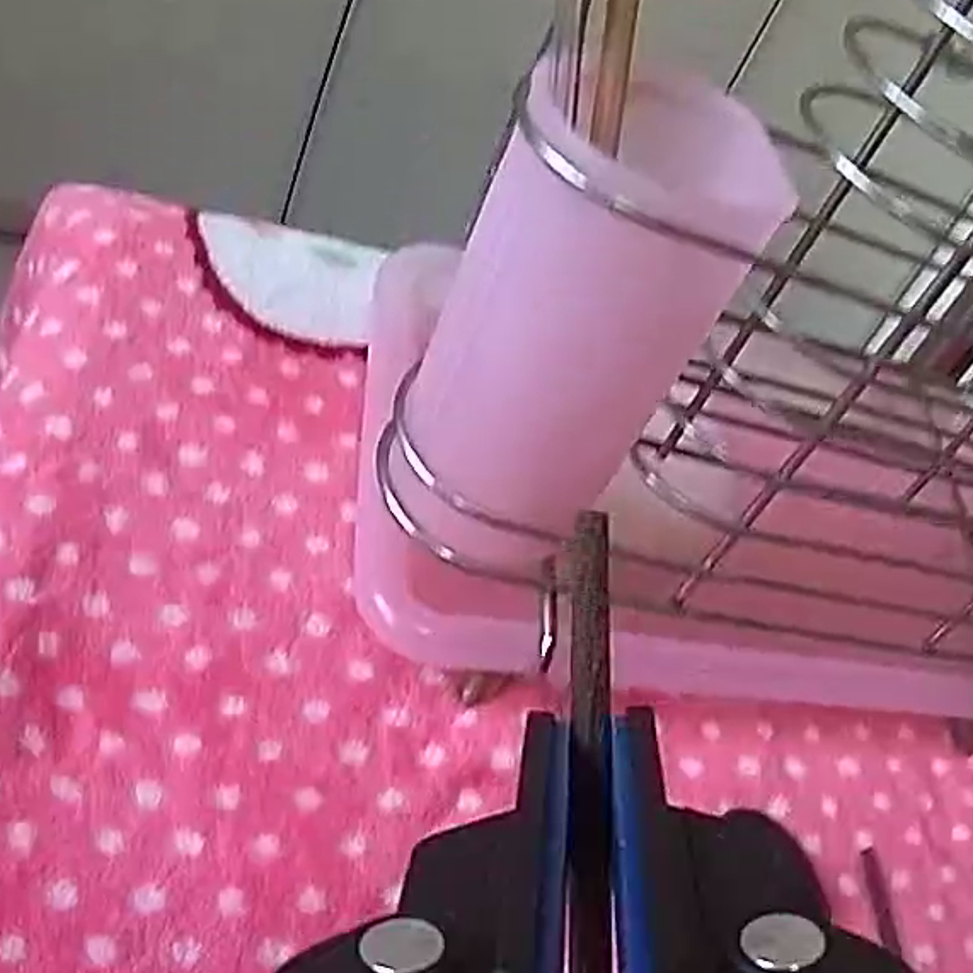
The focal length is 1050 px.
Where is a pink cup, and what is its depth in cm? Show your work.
Position in the image: (578, 312)
Opposite edges: (468, 241), (676, 379)
Apparent size = √((676 − 468)² + (379 − 241)²) = 250 px
Real size ≈ 5.7 cm
Distance from the camera = focal length × real size / apparent size = 1050 × 5.7 / 250 = 23.9 cm
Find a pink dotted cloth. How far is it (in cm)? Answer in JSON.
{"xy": [152, 765], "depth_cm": 24.4}
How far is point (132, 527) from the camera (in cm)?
28.2
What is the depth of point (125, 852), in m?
0.224
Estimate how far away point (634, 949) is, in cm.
8.2
